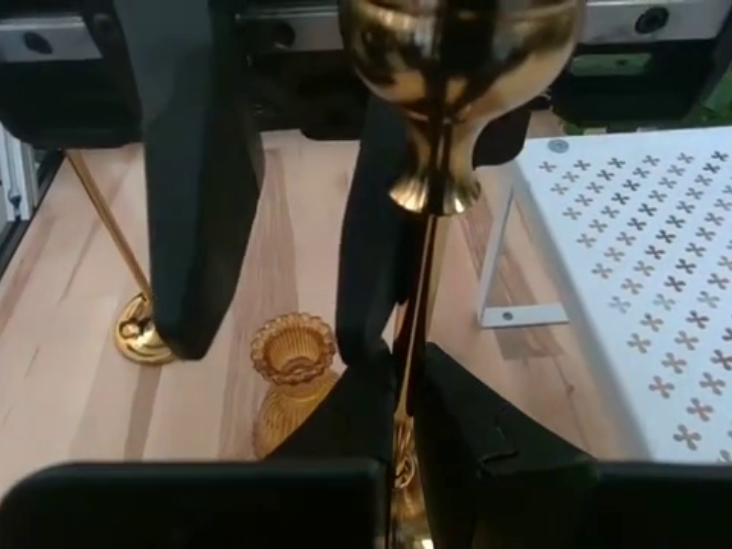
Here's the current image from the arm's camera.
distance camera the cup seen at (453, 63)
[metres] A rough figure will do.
0.06
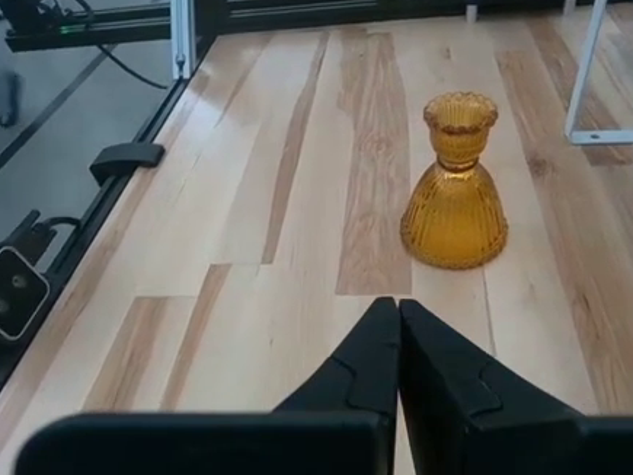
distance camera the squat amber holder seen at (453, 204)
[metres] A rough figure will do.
0.27
